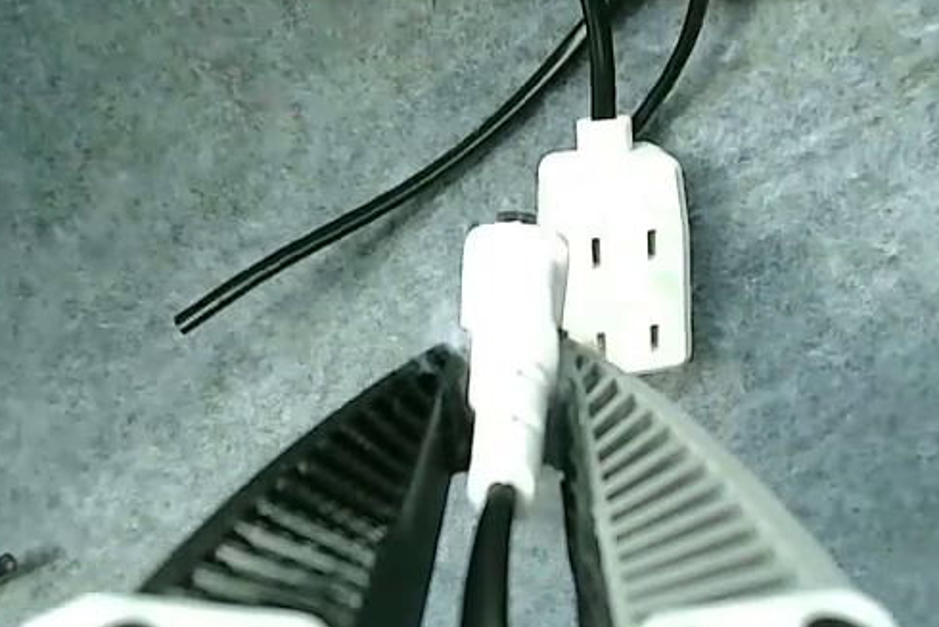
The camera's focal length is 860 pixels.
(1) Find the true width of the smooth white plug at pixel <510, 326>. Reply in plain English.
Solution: About 1.3 cm across.
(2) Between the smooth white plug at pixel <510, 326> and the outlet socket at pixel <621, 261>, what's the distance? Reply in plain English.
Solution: 6.4 cm or so.
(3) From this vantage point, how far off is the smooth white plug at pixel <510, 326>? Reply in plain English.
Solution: Roughly 12.6 cm from the viewpoint.
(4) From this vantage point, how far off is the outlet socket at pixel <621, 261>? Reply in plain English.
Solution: Its depth is about 18.6 cm.
